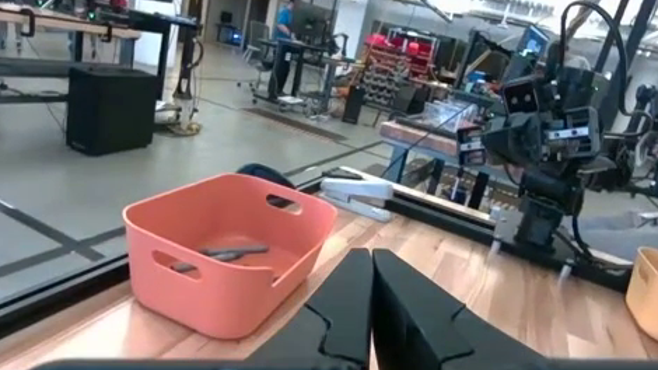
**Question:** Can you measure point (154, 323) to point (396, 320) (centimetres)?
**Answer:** Straight-line distance, point (154, 323) to point (396, 320): 35 centimetres.

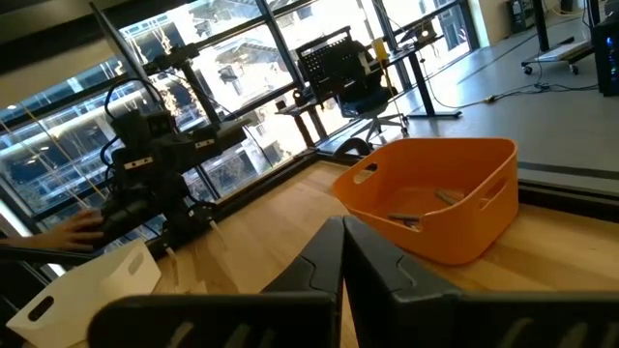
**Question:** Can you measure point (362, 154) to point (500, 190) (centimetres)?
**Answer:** Straight-line distance, point (362, 154) to point (500, 190): 43 centimetres.

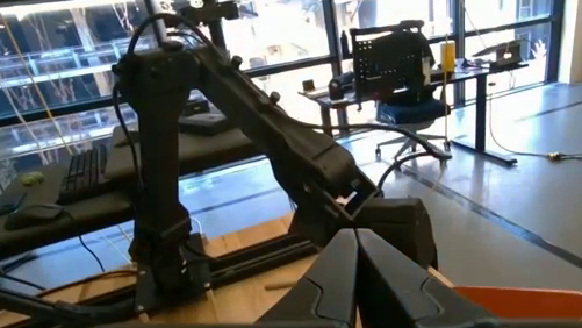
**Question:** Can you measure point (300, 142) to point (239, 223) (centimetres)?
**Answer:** Straight-line distance, point (300, 142) to point (239, 223): 236 centimetres.

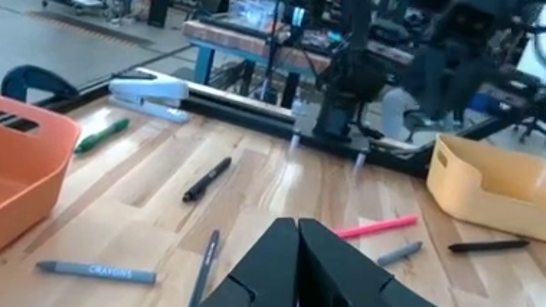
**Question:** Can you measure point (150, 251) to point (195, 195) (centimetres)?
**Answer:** Straight-line distance, point (150, 251) to point (195, 195): 11 centimetres.

